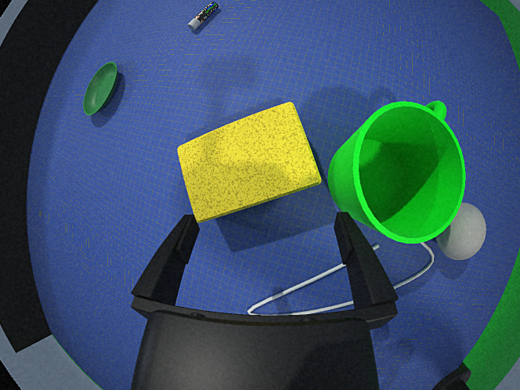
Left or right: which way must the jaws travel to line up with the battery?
left
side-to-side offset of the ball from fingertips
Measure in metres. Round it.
0.17 meters to the right
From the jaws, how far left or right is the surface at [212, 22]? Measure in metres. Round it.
0.08 meters to the left
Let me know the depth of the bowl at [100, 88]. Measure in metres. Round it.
0.21 meters
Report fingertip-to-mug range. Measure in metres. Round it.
0.14 meters
